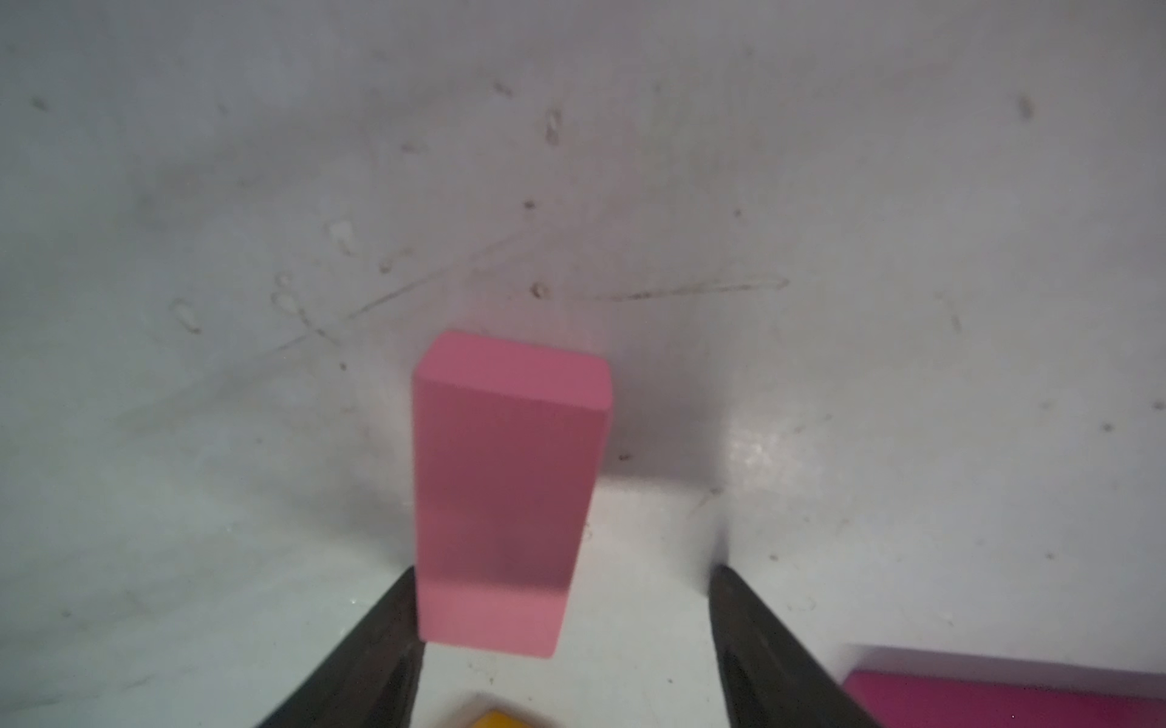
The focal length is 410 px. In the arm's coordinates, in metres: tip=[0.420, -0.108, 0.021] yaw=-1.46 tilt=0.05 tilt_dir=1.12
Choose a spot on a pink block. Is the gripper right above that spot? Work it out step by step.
Pink block: at (504, 492)
Going straight down, the gripper lands at: (574, 585)
Offset right in the picture ≈ -0.010 m
Offset up in the picture ≈ 0.041 m
Picture right, in the arm's axes = (cos(yaw), sin(yaw)) = (cos(-1.46), sin(-1.46)) = (0.111, -0.994)
Picture up, in the arm's axes = (-sin(yaw), cos(yaw)) = (0.994, 0.111)
Move = offset right × picture right + offset up × picture up = -0.010 × (0.111, -0.994) + 0.041 × (0.994, 0.111) = (0.040, 0.014) m
New position = tip + move = (0.420, -0.108) + (0.040, 0.014) = (0.460, -0.094) m
Distance to move = √(0.040² + 0.014²) = 0.042 m
Lined up (within 0.02 m)? 0.042 ≥ 0.02, so no
